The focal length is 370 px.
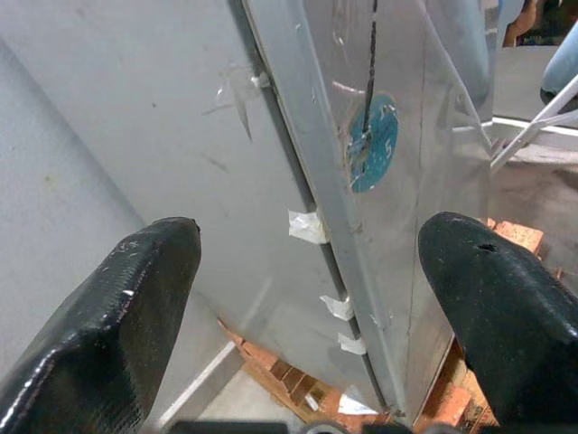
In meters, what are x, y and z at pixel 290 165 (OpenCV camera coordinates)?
(-0.001, -0.042, 0.284)

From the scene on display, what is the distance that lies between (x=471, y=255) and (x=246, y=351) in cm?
81.9

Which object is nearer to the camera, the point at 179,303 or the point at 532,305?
the point at 532,305

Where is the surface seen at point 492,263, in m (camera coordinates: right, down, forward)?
(0.040, 0.009, 0.073)

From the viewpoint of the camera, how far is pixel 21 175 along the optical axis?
515 millimetres

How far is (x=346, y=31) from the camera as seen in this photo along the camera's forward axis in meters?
0.222

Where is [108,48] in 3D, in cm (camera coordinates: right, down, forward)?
(-16.8, -15.7, 33.4)

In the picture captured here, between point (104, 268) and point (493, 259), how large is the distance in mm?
76

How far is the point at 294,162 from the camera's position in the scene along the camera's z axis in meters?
0.279

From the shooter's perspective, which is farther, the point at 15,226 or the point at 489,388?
the point at 15,226

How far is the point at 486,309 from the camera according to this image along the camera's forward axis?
0.074 metres

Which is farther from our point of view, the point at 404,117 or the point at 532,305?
the point at 404,117

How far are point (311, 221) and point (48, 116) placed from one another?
44.1 cm

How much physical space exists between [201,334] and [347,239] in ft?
2.008

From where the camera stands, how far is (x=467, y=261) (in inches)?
3.17

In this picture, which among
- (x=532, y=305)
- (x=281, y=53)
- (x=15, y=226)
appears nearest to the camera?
(x=532, y=305)

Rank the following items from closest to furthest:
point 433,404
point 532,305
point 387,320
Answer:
point 532,305 < point 387,320 < point 433,404

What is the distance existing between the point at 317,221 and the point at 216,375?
684mm

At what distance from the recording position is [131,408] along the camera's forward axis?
6.6cm

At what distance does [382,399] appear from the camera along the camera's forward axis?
1.829 feet

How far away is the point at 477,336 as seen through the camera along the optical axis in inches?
3.07

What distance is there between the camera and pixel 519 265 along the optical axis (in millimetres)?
69

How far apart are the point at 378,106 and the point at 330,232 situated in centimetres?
11.1
